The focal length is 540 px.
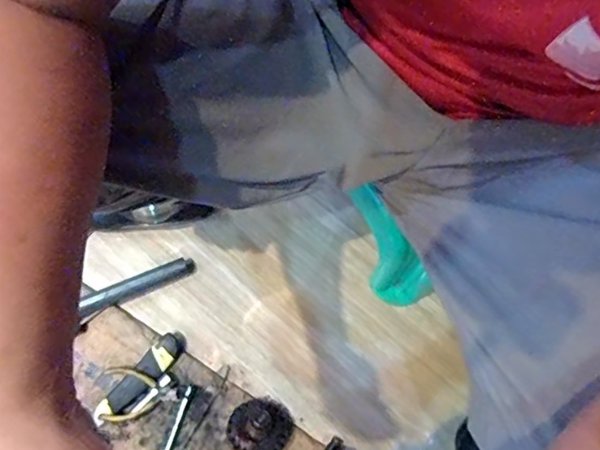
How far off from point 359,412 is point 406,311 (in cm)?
15.8

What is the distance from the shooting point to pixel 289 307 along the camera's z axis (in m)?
0.80

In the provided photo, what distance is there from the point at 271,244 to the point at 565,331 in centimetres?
51.9

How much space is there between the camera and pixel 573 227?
1.293 feet

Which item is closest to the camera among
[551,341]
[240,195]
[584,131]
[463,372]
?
[551,341]

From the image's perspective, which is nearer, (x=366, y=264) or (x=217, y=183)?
(x=217, y=183)

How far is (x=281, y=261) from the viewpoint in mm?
813

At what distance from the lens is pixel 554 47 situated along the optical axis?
28.0 cm

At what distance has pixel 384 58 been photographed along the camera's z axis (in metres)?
0.42

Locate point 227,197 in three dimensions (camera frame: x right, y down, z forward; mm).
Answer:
(-64, -24, 467)

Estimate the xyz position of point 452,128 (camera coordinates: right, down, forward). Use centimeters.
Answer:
(11.8, -7.5, 41.6)

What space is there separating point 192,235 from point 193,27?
1.537 ft

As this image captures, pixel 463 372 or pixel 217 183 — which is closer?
pixel 217 183

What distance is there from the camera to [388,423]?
767 mm

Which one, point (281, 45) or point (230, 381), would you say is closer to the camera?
point (281, 45)

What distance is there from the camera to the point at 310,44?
453 millimetres

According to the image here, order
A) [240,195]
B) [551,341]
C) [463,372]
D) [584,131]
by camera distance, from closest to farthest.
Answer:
[551,341]
[584,131]
[240,195]
[463,372]

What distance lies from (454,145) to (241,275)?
46.1 centimetres

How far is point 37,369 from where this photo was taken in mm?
252

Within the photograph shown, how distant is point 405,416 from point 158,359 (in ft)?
1.17

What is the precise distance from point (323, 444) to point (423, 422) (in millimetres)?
144

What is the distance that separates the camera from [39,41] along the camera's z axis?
274mm

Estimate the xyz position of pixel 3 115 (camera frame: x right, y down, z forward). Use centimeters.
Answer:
(-15.1, -5.6, 26.7)
